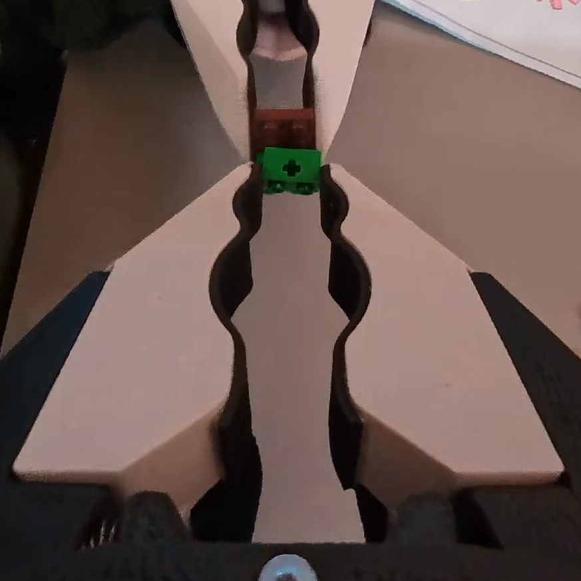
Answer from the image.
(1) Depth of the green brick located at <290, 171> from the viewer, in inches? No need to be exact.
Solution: 6 inches
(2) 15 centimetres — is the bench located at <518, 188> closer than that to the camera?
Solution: no
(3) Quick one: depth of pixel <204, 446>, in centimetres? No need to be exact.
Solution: 7 centimetres
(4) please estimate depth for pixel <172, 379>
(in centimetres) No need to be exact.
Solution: 8 centimetres
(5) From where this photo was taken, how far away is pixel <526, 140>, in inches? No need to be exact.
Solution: 11 inches
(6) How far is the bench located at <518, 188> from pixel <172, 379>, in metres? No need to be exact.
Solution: 0.25 metres
